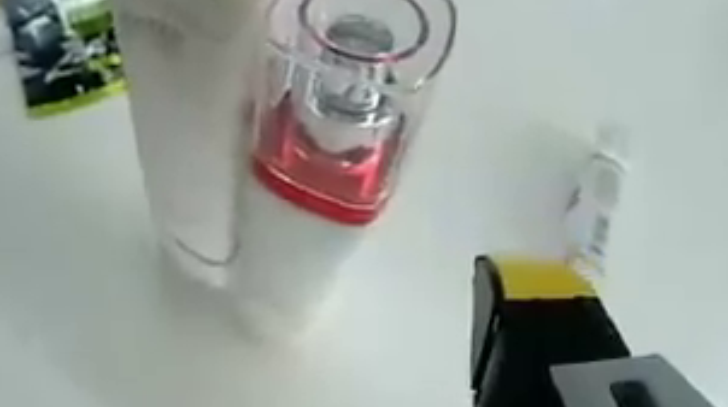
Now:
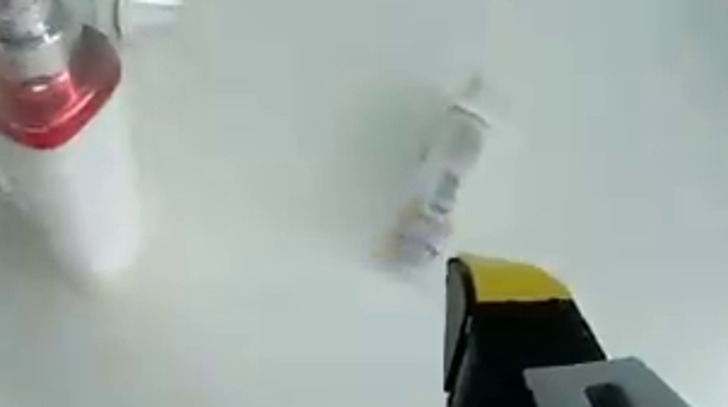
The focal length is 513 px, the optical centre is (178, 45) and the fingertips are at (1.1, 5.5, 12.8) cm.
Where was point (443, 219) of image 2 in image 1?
[600, 260]
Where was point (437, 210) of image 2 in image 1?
[595, 252]
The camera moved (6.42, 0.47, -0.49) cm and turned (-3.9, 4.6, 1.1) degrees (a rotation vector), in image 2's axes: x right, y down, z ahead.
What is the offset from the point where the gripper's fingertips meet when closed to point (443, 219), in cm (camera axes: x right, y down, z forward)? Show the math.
Same point in image 1: (600, 260)
Lens distortion: too large to triangulate
Estimated depth ~ 19.7 cm
Right of the camera ~ 11.8 cm
Down from the camera ~ 7.7 cm
From the fingertips = (right, down, depth) - fingertips = (11.8, 7.7, 19.7) - (1.1, 5.5, 12.8) = (10.7, 2.2, 6.9) cm
Between the fingers? no
